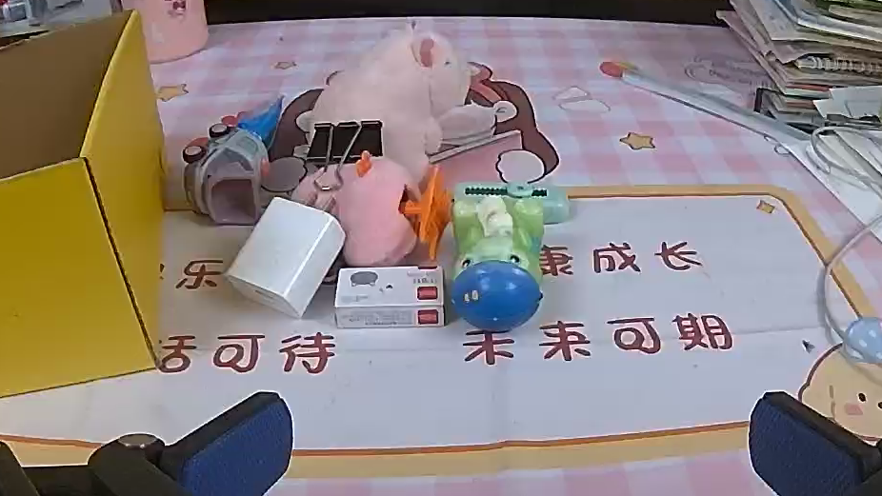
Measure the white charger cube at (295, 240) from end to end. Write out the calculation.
Physical size ~ 5.6 cm
Opposite edges: (259, 302), (316, 208)
Apparent size = sqrt((316 - 259)**2 + (302 - 208)**2) = 110 px
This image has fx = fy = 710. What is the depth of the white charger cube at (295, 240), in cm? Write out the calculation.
Depth = focal length * physical size / apparent size = 710 * 5.6 / 110 = 36.1 cm
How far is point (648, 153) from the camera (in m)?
0.505
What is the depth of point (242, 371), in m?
0.318
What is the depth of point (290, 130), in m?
0.514
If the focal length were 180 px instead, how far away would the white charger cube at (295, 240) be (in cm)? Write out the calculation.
Depth = focal length * physical size / apparent size = 180 * 5.6 / 110 = 9.2 cm
